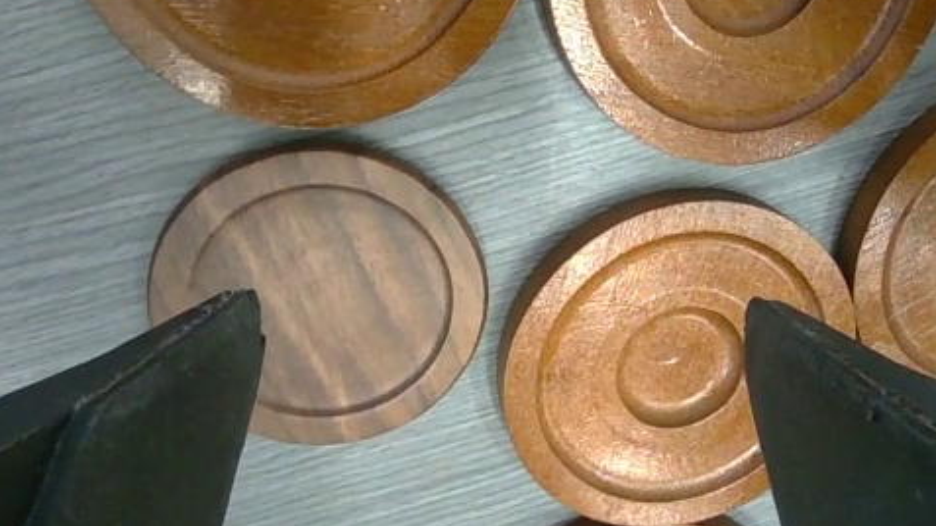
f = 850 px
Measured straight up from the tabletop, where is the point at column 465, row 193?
It's 0 mm up.
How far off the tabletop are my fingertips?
The drop is 87 mm.
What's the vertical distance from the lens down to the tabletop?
The camera is at 219 mm.
